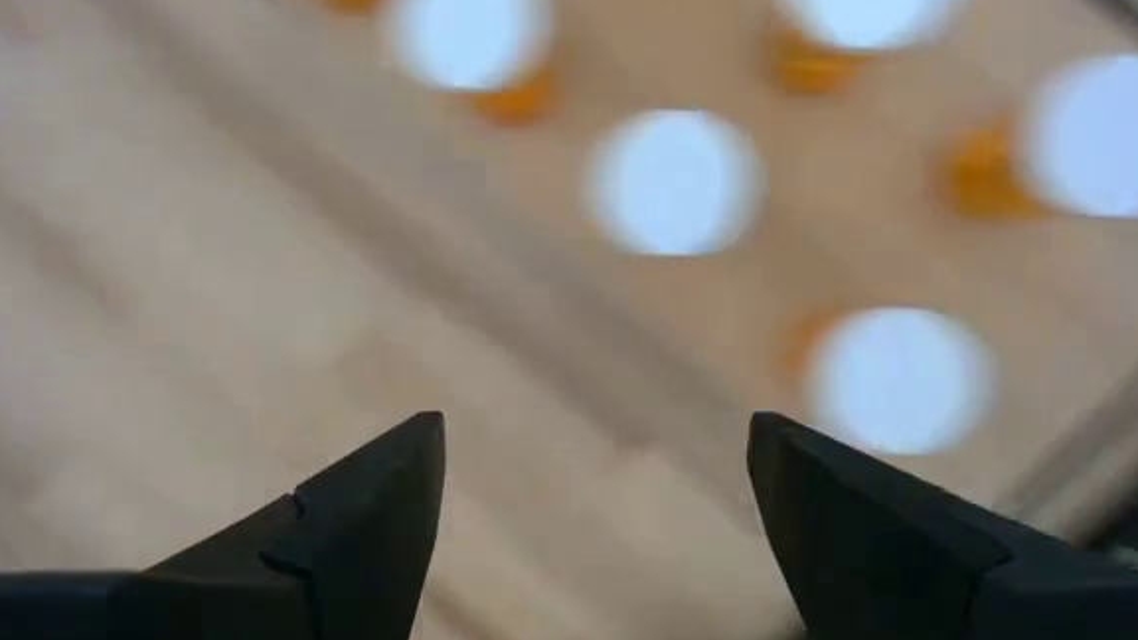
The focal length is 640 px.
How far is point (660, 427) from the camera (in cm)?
31.4
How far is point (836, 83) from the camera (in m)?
0.247
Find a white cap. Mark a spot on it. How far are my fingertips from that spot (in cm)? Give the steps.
Where the fingertips would meet: pixel (607, 435), depth ~ 10.9 cm
White cap: pixel (678, 180), depth ~ 19.6 cm
Forward = object depth - fingertip depth = 19.6 - 10.9 = 8.7 cm
Right of the fingertips ~ 3.0 cm
Down from the fingertips ~ -6.4 cm
Straight-line distance = sqrt(forward**2 + right**2 + down**2) = sqrt(8.7**2 + 3.0**2 + (-6.4)**2) = 11.2 cm
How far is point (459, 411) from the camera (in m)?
0.330
